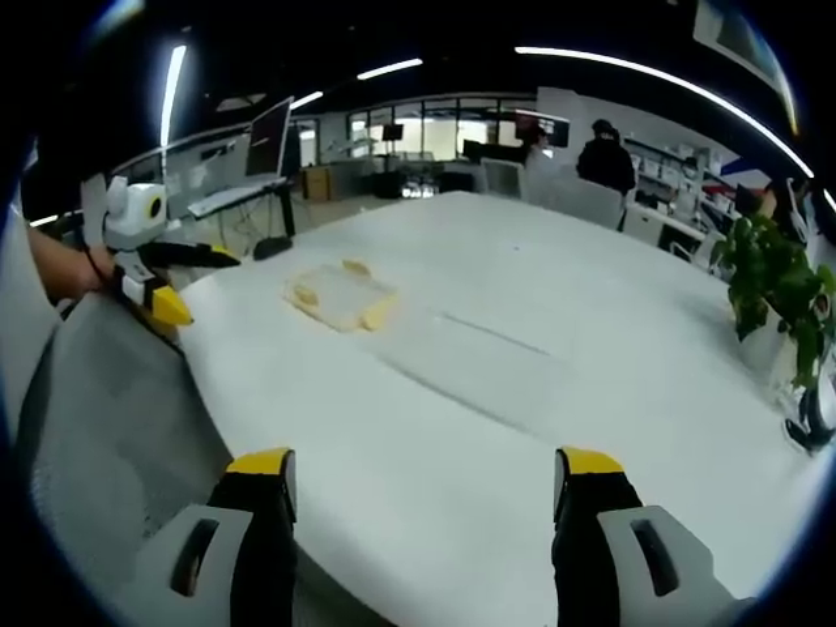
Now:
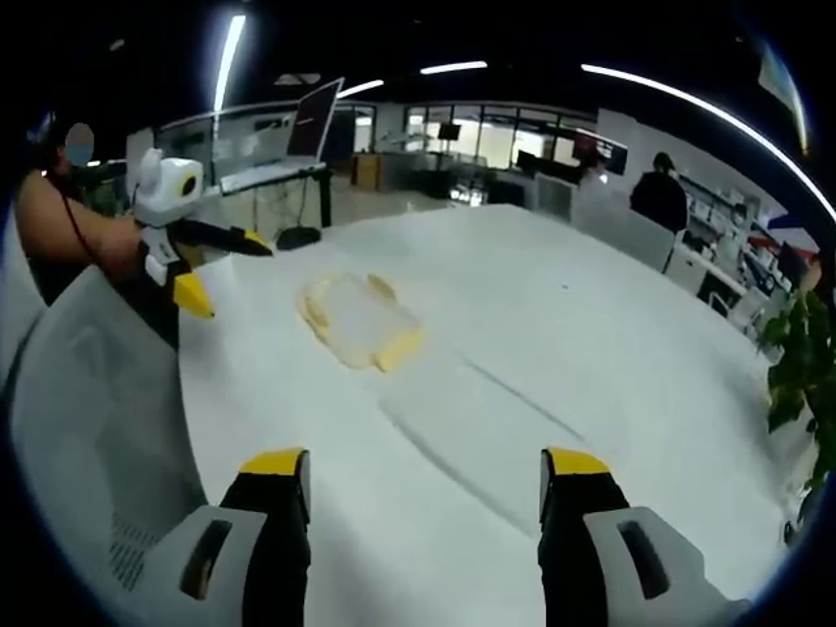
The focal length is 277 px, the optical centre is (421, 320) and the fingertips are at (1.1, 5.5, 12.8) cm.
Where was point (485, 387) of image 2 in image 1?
[462, 330]
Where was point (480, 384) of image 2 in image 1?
[457, 329]
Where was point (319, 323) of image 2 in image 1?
[308, 303]
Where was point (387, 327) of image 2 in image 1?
[368, 298]
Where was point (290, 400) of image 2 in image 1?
[294, 366]
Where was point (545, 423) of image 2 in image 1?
[523, 352]
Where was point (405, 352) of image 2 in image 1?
[387, 314]
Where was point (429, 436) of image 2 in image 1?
[422, 372]
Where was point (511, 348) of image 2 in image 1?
[479, 300]
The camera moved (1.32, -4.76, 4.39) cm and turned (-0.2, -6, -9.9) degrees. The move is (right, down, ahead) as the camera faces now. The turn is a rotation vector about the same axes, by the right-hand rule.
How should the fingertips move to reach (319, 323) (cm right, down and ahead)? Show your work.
Match in image 1: (308, 303)
Lens distortion: too large to triangulate
Depth by eye ≈ 30.2 cm
Right of the camera ≈ -11.7 cm
Down from the camera ≈ 0.4 cm
From the fingertips = (right, down, depth) - fingertips = (-11.7, 0.4, 30.2) - (1.1, 5.5, 12.8) = (-12.8, -5.1, 17.4) cm
Is that point where the fingertips would close? no
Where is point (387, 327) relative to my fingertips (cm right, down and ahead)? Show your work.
Match in image 1: (368, 298)
Lens distortion: small
Without the rotation = (368, 298) rotated by (0.2, 6, 9.9) degrees = (402, 291)
Disparity in y = 291 - 327 = -36 px
Pixels from centre = 291 - 320 = -29 px
Depth = (focal length · move down - pixels from centre · move ahead) / disparity = (277 · (-4.76) - (-29) · 4.39) / (-36) = (-1318.52 - (-127.31)) / (-36) = -1191.21 / (-36) = 33.1 cm
Right of the camera ≈ -4.2 cm
Down from the camera ≈ 0.9 cm
From the fingertips = (right, down, depth) - fingertips = (-4.2, 0.9, 33.1) - (1.1, 5.5, 12.8) = (-5.3, -4.6, 20.3) cm
Is that point where the fingertips would close? no
